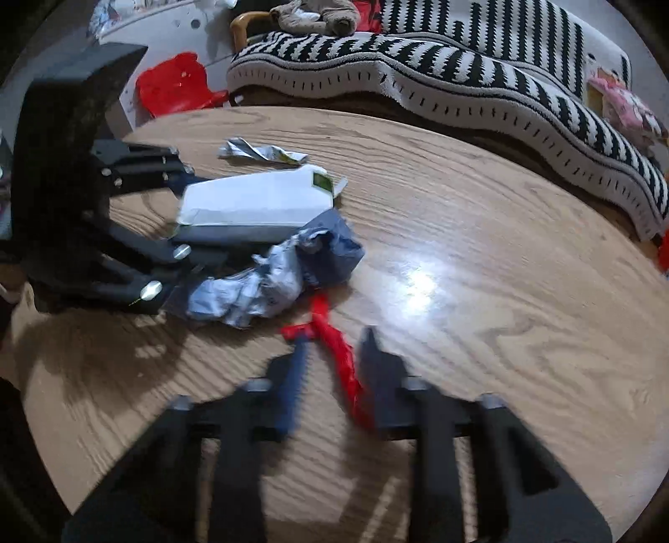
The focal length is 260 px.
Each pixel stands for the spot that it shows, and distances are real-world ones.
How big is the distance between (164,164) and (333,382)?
17.4 centimetres

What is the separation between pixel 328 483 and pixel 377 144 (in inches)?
10.27

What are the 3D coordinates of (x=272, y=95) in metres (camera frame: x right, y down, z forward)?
(-0.210, -0.598, 0.691)

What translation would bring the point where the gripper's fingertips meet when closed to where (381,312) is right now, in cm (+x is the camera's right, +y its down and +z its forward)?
(2.3, -1.6, 0.6)

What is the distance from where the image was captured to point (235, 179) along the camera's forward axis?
14.5 centimetres

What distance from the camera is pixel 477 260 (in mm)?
148

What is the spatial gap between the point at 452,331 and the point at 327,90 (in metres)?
0.747

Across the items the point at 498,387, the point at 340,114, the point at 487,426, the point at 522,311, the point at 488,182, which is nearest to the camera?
the point at 487,426

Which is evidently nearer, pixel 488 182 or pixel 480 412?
pixel 480 412

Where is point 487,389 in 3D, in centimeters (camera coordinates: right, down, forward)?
(7.9, 6.1, 10.7)

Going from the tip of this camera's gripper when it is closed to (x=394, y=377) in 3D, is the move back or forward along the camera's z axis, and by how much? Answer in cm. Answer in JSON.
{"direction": "back", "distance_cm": 4.2}

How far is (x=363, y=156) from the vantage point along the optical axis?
21.1 cm

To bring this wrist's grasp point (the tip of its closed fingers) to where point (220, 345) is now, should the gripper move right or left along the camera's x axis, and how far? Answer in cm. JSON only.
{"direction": "left", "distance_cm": 6.6}

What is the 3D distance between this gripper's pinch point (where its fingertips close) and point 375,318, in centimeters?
2.4

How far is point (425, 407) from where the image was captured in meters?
0.067

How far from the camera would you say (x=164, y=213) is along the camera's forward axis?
194 mm

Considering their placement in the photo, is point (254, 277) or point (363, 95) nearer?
point (254, 277)

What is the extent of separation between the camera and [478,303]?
133 mm

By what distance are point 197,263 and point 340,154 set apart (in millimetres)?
159

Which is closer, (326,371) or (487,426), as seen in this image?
(487,426)

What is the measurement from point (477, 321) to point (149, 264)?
17.5 cm

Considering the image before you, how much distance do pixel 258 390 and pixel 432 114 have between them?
27.43 inches

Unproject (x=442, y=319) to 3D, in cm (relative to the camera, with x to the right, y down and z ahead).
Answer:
(5.8, 2.5, 13.0)

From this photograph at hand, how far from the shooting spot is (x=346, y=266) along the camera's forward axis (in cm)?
13.2

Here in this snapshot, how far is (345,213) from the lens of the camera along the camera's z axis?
174mm

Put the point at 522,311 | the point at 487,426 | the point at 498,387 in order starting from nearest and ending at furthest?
the point at 487,426
the point at 498,387
the point at 522,311

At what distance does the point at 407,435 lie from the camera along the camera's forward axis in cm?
6.7
